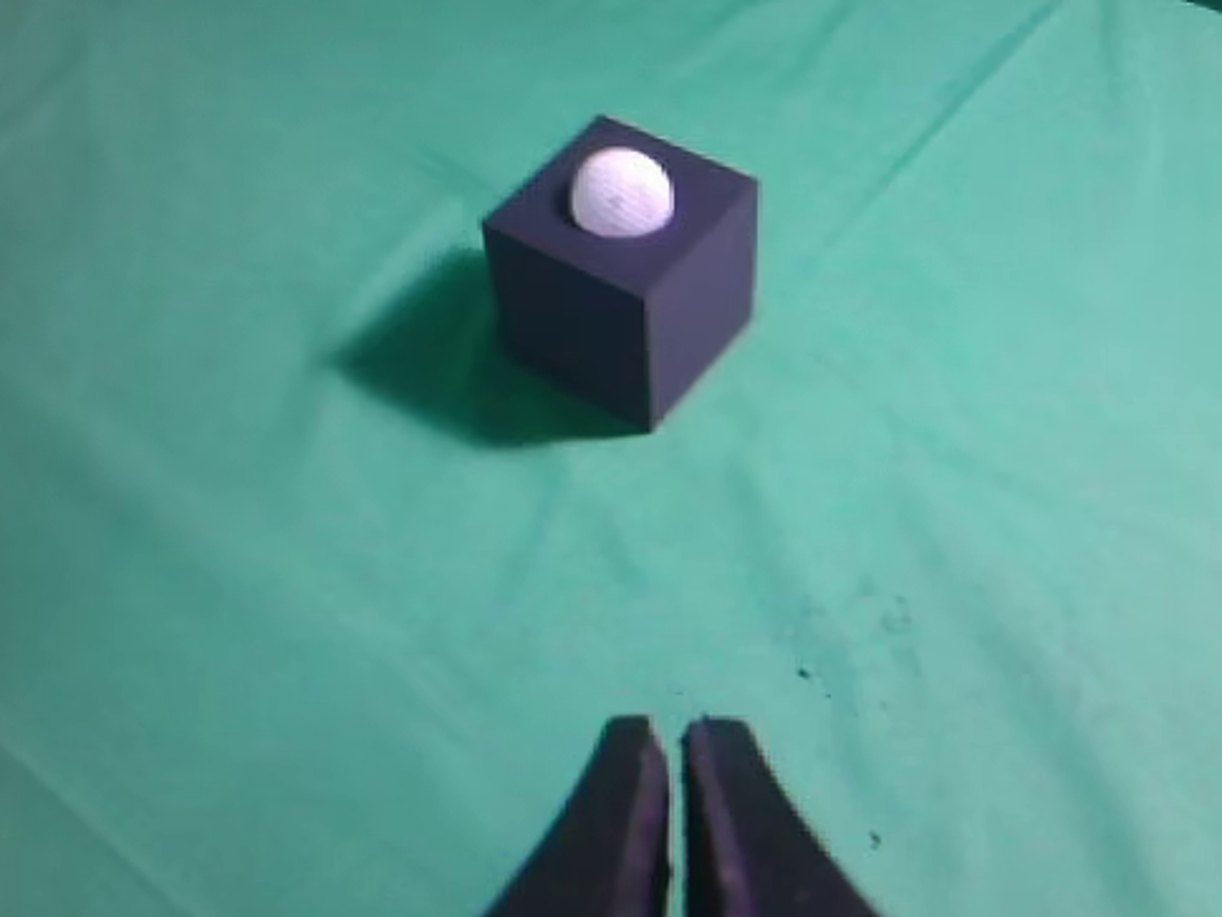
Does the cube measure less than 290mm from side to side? Yes.
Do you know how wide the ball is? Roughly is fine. 40mm.
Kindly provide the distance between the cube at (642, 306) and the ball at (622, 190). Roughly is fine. 49mm.
